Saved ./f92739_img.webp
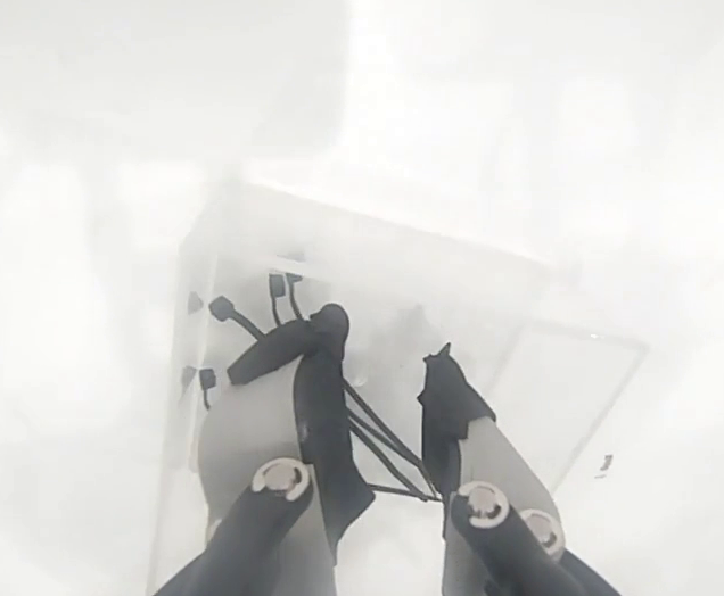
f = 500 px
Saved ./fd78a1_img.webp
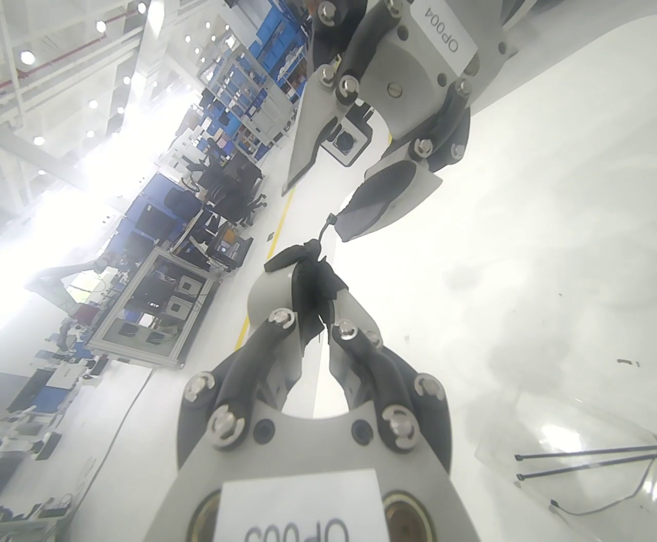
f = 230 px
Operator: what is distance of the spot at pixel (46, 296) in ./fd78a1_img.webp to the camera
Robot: 239.9 cm
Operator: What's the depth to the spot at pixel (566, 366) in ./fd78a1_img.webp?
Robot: 23.4 cm
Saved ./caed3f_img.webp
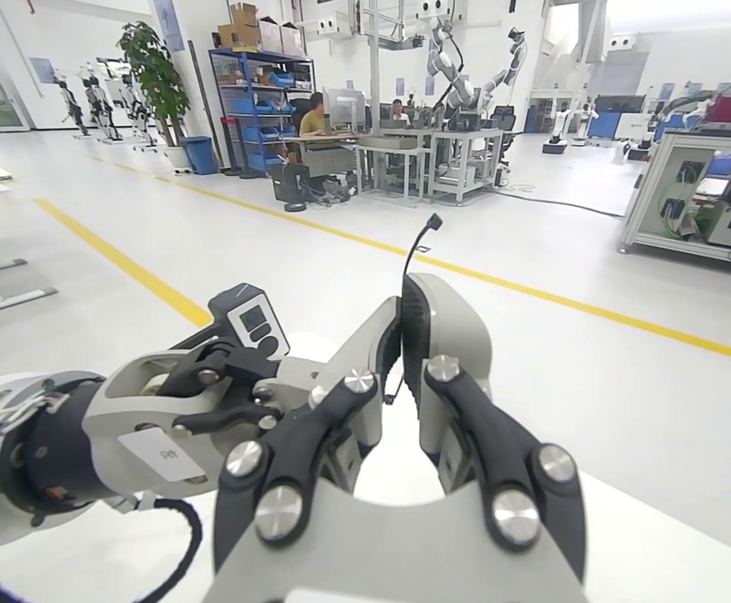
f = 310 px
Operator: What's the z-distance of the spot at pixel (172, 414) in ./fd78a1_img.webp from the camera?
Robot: 229.2 cm
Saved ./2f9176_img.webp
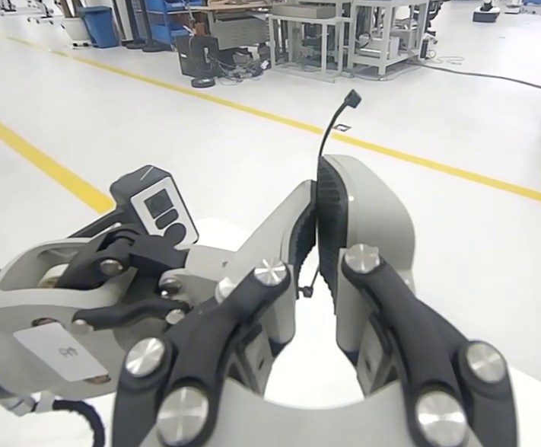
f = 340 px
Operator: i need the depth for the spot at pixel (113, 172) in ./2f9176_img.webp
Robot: 223.0 cm
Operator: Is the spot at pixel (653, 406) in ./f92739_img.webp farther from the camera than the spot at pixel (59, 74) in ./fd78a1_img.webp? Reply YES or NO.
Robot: NO
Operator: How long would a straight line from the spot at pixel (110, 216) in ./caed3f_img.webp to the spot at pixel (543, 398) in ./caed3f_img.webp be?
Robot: 427.8 cm
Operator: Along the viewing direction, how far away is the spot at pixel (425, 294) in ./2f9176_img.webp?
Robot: 130.8 cm
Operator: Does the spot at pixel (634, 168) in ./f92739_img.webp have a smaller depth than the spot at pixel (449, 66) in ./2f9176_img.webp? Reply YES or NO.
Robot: YES
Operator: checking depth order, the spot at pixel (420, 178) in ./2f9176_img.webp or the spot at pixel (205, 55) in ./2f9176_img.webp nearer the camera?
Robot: The spot at pixel (420, 178) in ./2f9176_img.webp
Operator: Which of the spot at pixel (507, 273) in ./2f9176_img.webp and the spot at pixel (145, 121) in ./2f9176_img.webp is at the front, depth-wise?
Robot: The spot at pixel (507, 273) in ./2f9176_img.webp
